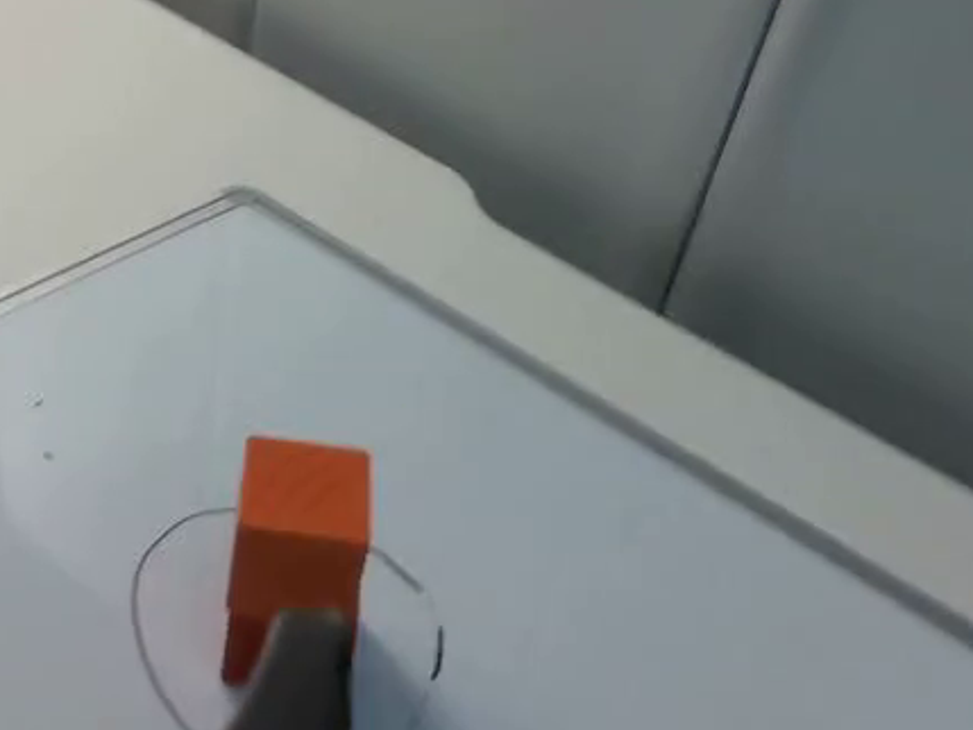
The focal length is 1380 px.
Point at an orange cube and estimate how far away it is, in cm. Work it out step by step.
Pixel: (302, 536)
Endpoints: (232, 558), (360, 574)
Size in pixels = sqrt((360 - 232)^2 + (574 - 558)^2) = 129 px
True size ≈ 4.7 cm
Depth = focal length * true size / size in pixels = 1380 * 4.7 / 129 = 50.3 cm
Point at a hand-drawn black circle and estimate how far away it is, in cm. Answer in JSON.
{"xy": [409, 581], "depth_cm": 61.2}
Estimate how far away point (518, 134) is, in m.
0.929
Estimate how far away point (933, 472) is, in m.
0.744
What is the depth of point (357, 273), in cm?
80.0
